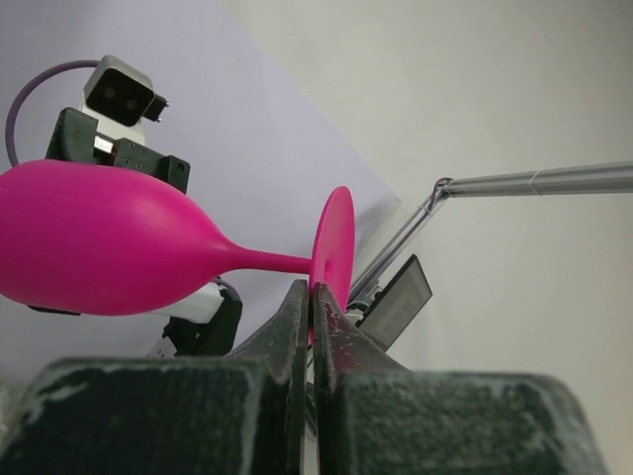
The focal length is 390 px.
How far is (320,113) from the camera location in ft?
2.98

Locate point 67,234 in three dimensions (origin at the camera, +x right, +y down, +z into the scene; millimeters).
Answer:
(-110, -3, 169)

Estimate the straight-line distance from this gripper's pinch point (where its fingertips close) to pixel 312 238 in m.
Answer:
0.79

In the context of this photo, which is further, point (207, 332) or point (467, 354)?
point (467, 354)

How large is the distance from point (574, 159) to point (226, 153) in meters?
1.01

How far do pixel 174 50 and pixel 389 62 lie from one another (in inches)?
19.68

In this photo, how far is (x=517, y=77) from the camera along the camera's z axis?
1.05m

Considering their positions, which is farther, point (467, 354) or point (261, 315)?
point (467, 354)

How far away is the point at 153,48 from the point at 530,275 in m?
1.16

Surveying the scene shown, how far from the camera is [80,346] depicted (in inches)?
32.26

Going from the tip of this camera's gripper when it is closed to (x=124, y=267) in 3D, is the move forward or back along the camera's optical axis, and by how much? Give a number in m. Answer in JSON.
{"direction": "forward", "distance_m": 0.023}

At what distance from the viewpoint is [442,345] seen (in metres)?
1.09

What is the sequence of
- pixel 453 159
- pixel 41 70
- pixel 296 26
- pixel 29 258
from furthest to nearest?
1. pixel 453 159
2. pixel 296 26
3. pixel 41 70
4. pixel 29 258

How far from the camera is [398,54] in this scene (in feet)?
3.12

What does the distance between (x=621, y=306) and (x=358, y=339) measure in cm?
155.2

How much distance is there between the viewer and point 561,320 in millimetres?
1198

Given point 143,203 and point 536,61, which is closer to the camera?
point 143,203

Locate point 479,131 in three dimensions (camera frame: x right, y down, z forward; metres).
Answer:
(0.443, -0.295, 1.040)

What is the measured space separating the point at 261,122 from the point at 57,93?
411mm

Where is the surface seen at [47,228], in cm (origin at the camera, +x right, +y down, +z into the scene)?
(-11.8, -0.5, 16.8)

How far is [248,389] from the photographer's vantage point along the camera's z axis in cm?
4.0

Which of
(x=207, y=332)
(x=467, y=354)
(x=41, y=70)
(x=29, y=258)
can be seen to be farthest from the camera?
(x=467, y=354)

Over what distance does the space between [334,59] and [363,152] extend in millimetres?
227

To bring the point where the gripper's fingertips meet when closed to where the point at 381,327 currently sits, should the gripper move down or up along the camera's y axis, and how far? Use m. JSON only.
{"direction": "down", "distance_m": 0.160}

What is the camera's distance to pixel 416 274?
77.5cm

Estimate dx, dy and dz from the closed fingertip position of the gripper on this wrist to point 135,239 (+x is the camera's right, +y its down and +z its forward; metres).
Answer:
(-0.082, -0.019, 0.024)

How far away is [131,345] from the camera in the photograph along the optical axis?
0.85 meters
